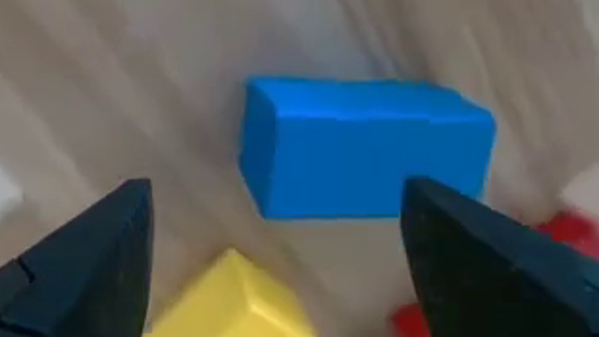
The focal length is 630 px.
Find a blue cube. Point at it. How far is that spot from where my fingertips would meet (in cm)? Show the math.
Where the fingertips would meet: pixel (287, 202), depth ~ 10.9 cm
Blue cube: pixel (339, 135), depth ~ 15.6 cm
Forward = object depth - fingertip depth = 15.6 - 10.9 = 4.7 cm
Right of the fingertips ~ 1.8 cm
Down from the fingertips ~ -0.9 cm
Distance = sqrt(forward**2 + right**2 + down**2) = sqrt(4.7**2 + 1.8**2 + (-0.9)**2) = 5.1 cm
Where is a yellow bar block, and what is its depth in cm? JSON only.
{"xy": [234, 326], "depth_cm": 17.4}
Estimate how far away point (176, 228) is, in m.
0.194
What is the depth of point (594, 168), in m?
0.220
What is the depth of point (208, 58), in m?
0.179
